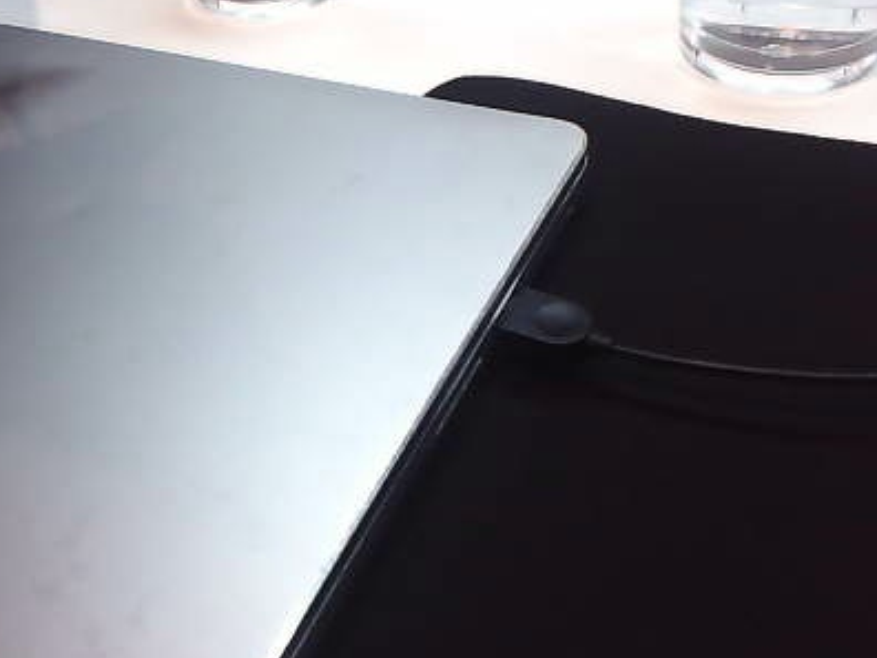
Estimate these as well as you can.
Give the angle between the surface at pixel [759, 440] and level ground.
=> 1 degree
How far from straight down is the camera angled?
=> 45 degrees
